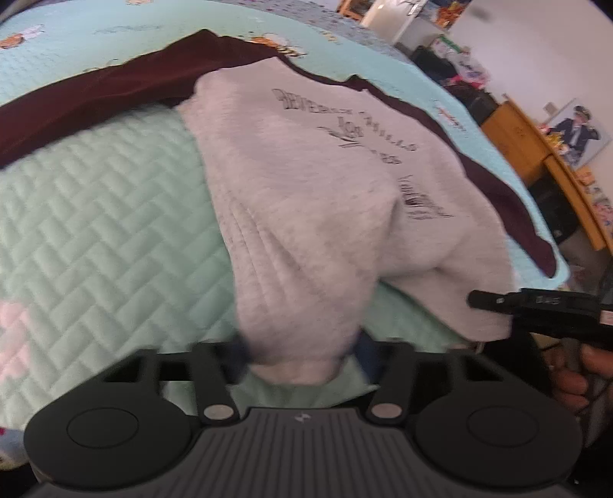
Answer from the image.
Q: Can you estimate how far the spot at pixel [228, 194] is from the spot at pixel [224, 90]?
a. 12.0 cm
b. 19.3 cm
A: a
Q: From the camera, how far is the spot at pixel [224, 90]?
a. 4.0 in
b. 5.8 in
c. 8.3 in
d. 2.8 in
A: c
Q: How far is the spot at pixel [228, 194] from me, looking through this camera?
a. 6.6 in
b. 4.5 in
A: a
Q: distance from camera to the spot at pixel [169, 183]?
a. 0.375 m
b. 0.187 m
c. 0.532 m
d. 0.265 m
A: b
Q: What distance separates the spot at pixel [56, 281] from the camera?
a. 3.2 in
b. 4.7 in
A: b
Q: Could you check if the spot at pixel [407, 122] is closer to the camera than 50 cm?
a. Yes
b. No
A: a
